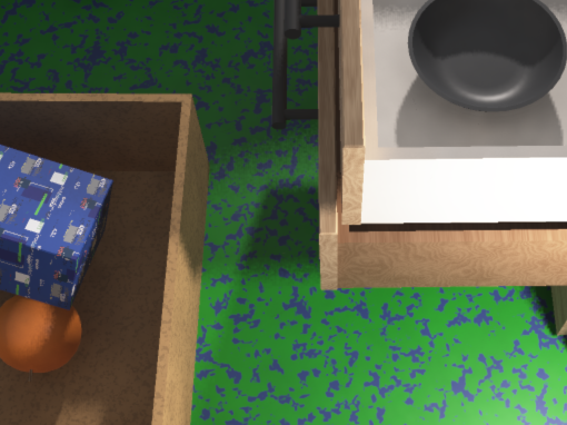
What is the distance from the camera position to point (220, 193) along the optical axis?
858mm

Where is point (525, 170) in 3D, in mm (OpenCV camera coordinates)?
(138, -24, 520)

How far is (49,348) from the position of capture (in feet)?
2.413

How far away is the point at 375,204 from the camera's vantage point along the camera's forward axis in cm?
55.9

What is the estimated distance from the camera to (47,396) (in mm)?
775

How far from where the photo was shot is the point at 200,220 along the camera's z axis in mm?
815

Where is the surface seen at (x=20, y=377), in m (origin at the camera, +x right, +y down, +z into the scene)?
(-0.222, 0.140, 0.784)

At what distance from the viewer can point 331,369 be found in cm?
77.6

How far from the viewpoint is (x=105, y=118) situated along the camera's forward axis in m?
0.789

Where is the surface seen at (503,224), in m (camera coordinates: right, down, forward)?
(0.168, 0.009, 0.695)

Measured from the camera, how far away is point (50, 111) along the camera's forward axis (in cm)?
78.3

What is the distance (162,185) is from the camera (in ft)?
2.825
